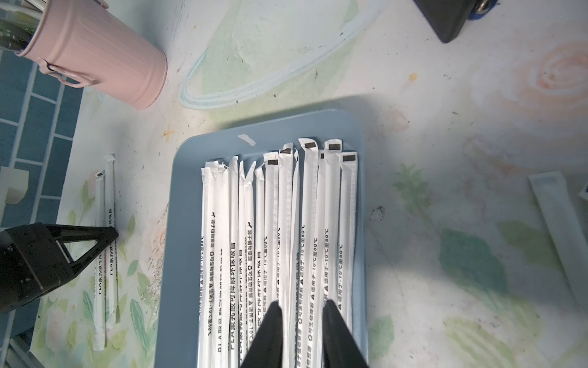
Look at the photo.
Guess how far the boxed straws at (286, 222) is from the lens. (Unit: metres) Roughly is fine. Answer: Seen from the camera, the boxed straws at (286, 222) lies at a depth of 0.19 m.
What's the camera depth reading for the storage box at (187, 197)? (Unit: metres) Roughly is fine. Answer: Looking through the camera, the storage box at (187, 197) is about 0.22 m away.
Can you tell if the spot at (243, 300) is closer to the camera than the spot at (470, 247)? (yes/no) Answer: No
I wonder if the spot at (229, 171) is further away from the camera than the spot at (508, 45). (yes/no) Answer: Yes
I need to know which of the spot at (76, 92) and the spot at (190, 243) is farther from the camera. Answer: Between the spot at (190, 243) and the spot at (76, 92), the one that lies farther from the camera is the spot at (76, 92).
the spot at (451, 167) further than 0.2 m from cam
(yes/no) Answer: No
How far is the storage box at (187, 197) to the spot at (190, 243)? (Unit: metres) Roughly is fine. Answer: The spot at (190, 243) lies at a distance from the storage box at (187, 197) of about 0.04 m.
